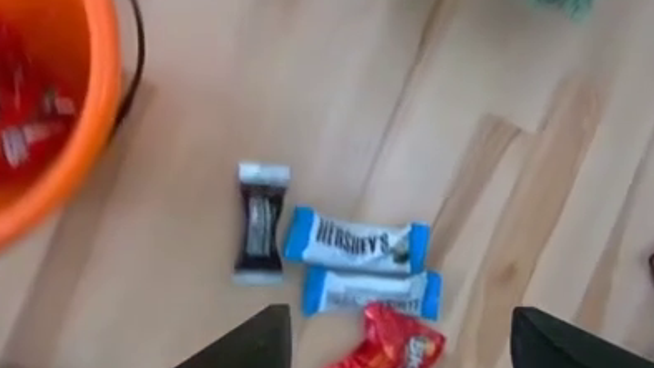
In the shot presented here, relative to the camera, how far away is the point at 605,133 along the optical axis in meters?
0.385

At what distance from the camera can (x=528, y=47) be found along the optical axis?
0.376 metres

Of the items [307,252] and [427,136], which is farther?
[427,136]

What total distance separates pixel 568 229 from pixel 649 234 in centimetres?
6.9

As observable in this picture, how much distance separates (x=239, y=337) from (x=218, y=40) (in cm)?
28.6

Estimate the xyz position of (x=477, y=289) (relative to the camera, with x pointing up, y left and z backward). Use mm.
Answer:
(-75, -106, -370)

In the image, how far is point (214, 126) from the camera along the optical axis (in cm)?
34.4

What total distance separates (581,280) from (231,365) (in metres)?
0.370

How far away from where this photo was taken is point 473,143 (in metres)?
0.370

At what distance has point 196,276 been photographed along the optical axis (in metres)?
0.341

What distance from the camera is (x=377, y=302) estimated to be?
34.3 centimetres

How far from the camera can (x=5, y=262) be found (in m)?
0.325

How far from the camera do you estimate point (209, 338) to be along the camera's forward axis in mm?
342

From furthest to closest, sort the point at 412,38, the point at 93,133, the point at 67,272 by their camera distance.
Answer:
the point at 412,38, the point at 67,272, the point at 93,133

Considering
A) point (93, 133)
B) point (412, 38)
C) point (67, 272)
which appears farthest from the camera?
point (412, 38)

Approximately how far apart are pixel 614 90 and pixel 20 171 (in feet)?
1.277

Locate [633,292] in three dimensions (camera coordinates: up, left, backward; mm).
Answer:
(-82, -233, -389)

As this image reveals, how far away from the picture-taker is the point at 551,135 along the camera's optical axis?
379mm

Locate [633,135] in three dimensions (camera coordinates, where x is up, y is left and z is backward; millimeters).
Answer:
(36, -226, -389)

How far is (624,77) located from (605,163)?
0.210 feet

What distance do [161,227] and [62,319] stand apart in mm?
82

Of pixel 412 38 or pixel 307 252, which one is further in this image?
pixel 412 38

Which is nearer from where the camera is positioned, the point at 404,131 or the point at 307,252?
the point at 307,252
